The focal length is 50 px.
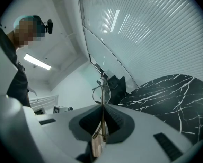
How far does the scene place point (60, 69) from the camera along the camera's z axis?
271.0 centimetres

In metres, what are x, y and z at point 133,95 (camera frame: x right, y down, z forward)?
(0.364, 0.160, 0.529)

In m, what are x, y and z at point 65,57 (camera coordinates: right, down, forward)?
(-2.142, -1.394, 2.574)

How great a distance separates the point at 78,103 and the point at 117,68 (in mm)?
2554

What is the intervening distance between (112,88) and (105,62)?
797 millimetres

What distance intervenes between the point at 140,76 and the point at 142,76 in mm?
40

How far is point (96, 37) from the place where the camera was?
2.769 ft

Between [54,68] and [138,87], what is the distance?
3840 millimetres

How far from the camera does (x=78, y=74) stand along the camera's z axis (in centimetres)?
275.4

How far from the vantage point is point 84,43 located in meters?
1.590

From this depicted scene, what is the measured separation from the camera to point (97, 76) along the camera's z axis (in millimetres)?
2777

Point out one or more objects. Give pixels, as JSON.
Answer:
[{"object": "glasses", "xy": [102, 92]}]

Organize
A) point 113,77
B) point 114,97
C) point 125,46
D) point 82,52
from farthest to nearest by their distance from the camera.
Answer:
point 82,52 > point 114,97 > point 113,77 > point 125,46

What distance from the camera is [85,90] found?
2.621 meters

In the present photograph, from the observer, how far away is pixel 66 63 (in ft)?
9.223

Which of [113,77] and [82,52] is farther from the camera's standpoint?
[82,52]

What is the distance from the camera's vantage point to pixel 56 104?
241.7 centimetres

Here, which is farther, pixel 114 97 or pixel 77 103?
pixel 77 103
